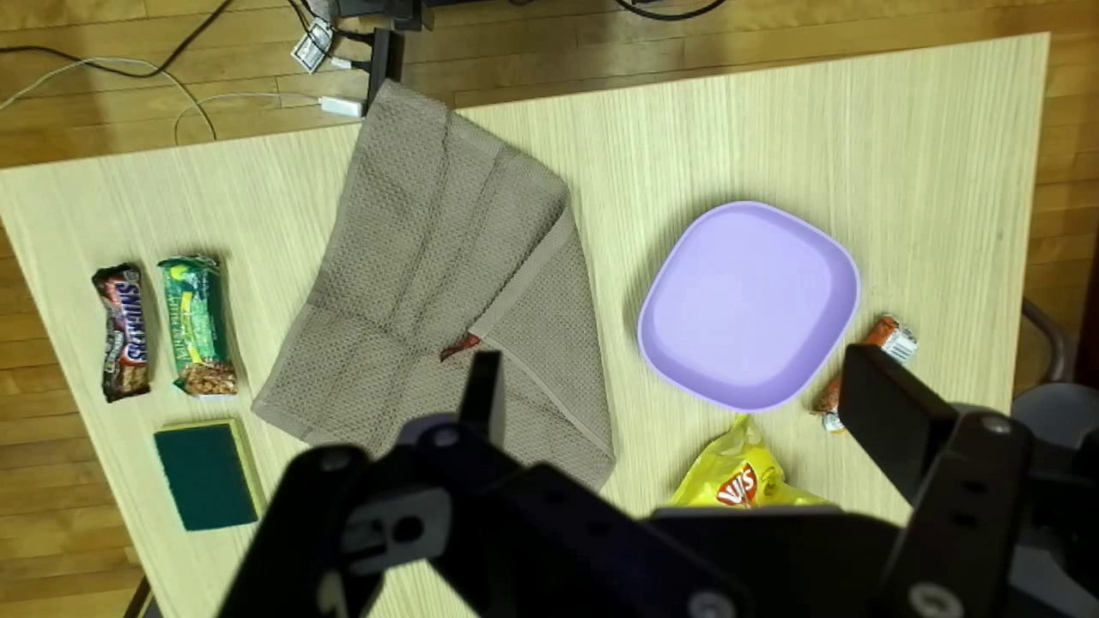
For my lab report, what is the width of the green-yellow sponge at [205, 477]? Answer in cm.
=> 7.4 cm
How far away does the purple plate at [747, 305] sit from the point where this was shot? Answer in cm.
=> 59.5 cm
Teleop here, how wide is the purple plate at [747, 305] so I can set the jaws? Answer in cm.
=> 18.0 cm
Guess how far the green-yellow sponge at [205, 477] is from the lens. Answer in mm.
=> 603 mm
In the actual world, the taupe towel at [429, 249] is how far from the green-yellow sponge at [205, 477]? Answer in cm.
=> 31.5 cm
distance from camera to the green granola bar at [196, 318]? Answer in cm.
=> 54.5 cm
